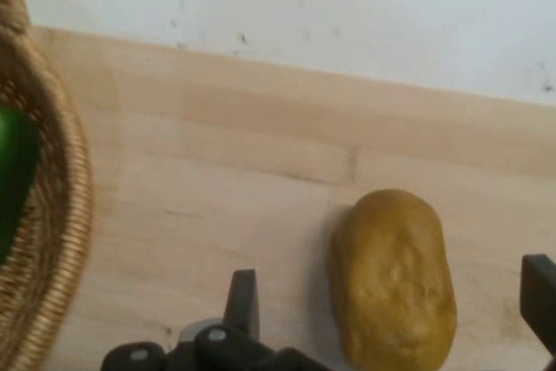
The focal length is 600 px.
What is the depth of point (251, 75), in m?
0.364
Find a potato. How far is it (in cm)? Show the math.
Pixel: (393, 280)
Endpoints: (330, 296), (449, 273)
Size in the image = √((449 − 330)² + (296 − 273)²) = 121 px
True size ≈ 5.8 cm
Distance = focal length × true size / size in the image = 600 × 5.8 / 121 = 28.8 cm
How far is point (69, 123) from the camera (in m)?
0.272
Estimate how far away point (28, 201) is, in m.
0.310
